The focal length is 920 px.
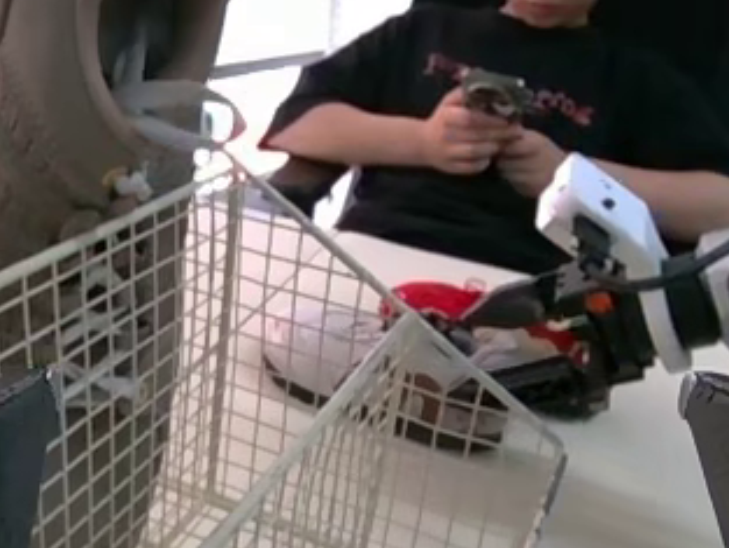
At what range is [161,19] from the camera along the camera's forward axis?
269 millimetres

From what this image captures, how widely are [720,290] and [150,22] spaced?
0.990ft

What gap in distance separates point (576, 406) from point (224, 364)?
271mm

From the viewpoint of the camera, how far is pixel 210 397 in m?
0.405

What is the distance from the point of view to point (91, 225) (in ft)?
0.849

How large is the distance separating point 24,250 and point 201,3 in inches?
3.45

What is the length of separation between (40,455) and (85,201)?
17.7 centimetres

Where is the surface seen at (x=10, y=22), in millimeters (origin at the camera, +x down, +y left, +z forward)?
(-67, 95, 241)

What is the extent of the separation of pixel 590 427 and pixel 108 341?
36.1 cm

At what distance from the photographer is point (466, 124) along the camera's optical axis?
113.6cm

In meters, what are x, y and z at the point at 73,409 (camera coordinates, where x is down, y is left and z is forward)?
(0.043, 0.094, 0.287)

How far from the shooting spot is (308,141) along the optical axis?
4.183ft

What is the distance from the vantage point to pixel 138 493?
1.102 feet

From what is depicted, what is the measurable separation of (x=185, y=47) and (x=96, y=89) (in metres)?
0.042

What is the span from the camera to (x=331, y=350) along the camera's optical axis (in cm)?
52.9

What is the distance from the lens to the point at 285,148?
1.298 meters

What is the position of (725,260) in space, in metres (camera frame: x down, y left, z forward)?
(-0.006, -0.169, 0.449)

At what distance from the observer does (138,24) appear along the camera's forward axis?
267 mm
